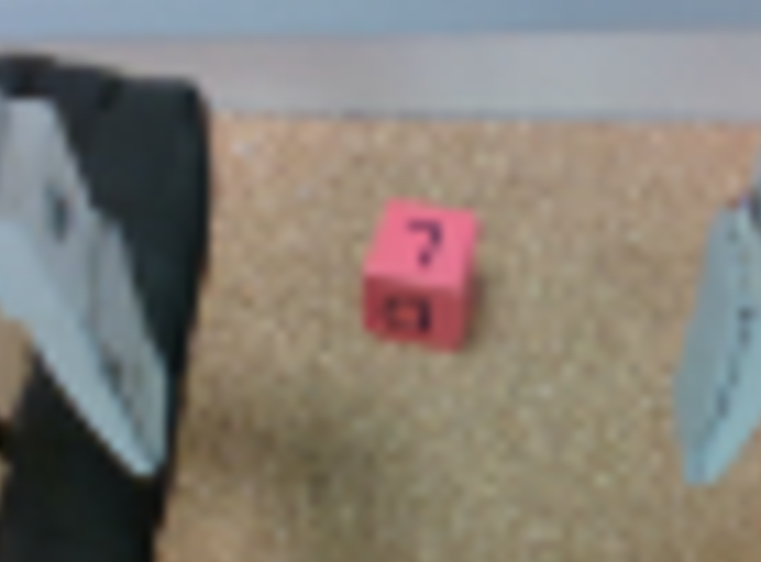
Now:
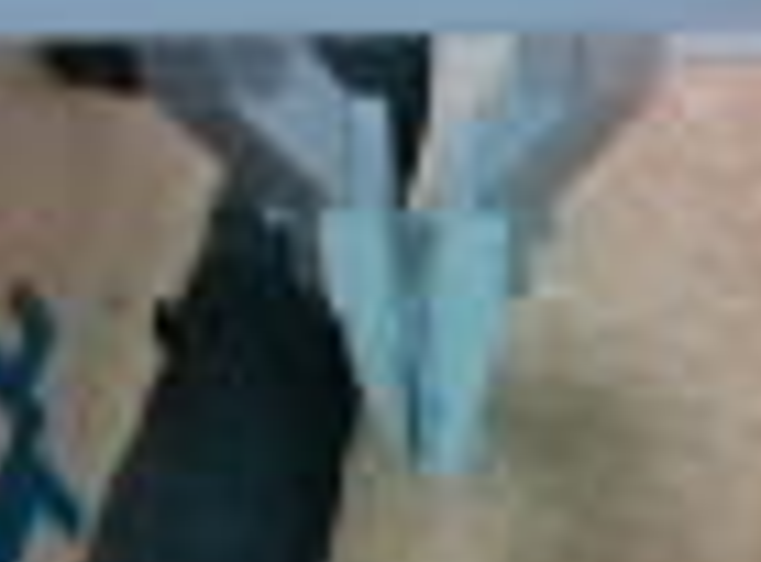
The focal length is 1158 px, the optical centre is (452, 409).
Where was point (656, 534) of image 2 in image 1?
[179, 534]
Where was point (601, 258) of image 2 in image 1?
hidden
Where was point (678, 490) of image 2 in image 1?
[201, 495]
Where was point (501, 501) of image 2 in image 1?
hidden
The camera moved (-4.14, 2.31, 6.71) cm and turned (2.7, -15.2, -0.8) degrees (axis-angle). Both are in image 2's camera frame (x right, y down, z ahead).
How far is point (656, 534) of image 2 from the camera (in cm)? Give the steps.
Match in image 1: (179, 534)
Lens distortion: small
Corrected for the turn = (179, 534) rotated by (-2.7, 15.2, 0.8) degrees = (488, 584)
Shift in x = 488 − 656 = -168 px
Pixels from centre = 488 − 452 = 36 px
Depth = (focal length × move right − pixels from centre × move ahead) / shift = (1158 × (-4.14) − 36 × 6.71) / (-168) = (-4794.12 − 241.56) / (-168) = -5035.68 / (-168) = 30.0 cm
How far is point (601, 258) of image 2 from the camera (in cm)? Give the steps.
Match in image 1: hidden, so can't triangulate
Depth by eye ≈ 36.3 cm
